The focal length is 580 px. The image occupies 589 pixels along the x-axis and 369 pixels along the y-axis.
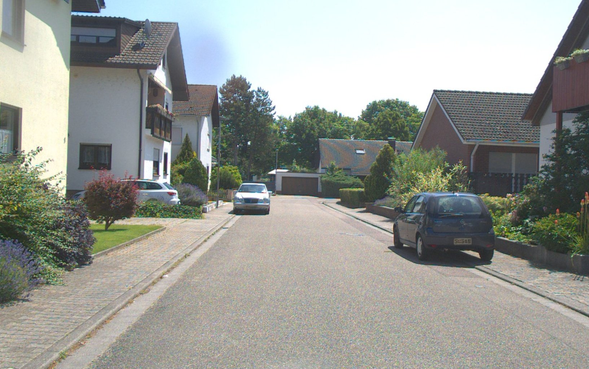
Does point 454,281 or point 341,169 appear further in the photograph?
point 341,169

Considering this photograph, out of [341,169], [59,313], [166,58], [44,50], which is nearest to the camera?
[59,313]

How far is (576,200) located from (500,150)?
1576cm

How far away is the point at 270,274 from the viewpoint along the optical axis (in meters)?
9.59

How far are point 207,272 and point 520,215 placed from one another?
958 centimetres

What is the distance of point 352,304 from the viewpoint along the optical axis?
729 cm

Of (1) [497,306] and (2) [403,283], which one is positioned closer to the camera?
(1) [497,306]

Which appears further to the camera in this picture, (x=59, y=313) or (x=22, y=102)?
(x=22, y=102)

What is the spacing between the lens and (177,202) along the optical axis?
23595mm

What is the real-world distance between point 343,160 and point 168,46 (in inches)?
1716

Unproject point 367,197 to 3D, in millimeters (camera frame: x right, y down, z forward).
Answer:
(4952, 835, 39668)

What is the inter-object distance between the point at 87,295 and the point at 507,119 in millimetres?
24796

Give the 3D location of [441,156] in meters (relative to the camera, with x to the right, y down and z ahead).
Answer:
(6.82, -1.24, 26.88)

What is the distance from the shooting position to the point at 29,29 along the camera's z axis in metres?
14.8

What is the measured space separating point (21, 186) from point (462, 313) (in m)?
6.21

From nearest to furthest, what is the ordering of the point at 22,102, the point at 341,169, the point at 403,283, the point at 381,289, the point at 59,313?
the point at 59,313
the point at 381,289
the point at 403,283
the point at 22,102
the point at 341,169

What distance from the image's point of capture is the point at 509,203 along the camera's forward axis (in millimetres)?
17207

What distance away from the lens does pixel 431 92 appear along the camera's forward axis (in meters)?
31.8

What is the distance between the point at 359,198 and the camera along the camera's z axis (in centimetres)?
3966

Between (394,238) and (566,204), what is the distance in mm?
5177

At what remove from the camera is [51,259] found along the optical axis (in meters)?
8.64

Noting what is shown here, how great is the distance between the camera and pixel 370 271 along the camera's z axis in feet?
32.7

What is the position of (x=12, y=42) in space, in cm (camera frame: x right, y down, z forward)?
(-663, -317, 1386)
